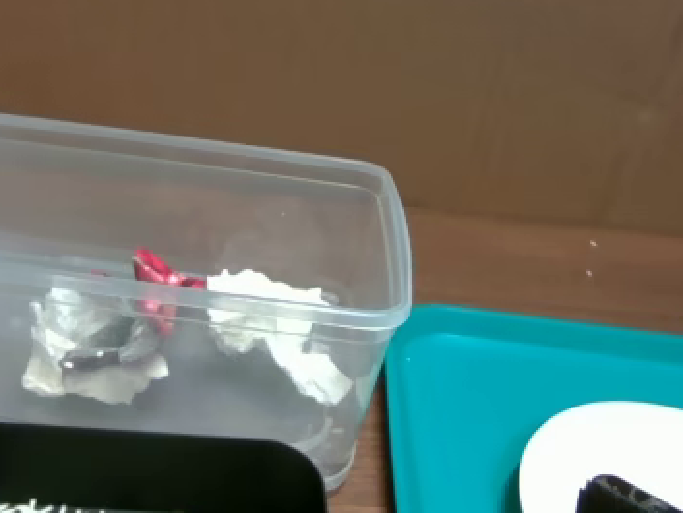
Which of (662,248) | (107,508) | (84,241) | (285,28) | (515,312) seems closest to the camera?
(107,508)

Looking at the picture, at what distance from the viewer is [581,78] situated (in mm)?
586

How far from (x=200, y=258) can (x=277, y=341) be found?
196mm

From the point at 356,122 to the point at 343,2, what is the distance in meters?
0.106

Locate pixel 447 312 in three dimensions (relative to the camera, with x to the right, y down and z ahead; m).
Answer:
(0.071, 0.038, 0.435)

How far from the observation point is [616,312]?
1.670 feet

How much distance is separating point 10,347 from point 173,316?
83 mm

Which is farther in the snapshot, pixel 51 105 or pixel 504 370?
pixel 51 105

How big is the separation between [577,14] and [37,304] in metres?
0.499

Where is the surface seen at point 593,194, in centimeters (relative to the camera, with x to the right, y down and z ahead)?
(24.4, -6.0, 64.3)

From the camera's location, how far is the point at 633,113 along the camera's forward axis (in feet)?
1.981

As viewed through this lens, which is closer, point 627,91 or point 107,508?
point 107,508

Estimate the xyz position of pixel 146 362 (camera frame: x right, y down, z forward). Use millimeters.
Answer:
(-86, 47, 267)

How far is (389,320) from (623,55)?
440 millimetres

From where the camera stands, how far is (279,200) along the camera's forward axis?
41.6 cm

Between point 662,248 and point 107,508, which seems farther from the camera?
point 662,248

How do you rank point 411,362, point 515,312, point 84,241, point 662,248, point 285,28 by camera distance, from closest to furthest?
point 411,362 → point 84,241 → point 515,312 → point 285,28 → point 662,248

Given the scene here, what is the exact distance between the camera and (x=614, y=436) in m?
0.349

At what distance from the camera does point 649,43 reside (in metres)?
0.574

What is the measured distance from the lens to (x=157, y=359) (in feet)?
0.869

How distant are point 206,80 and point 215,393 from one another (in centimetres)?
37.8

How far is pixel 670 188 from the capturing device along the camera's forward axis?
25.33 inches

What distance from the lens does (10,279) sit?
24.4 centimetres
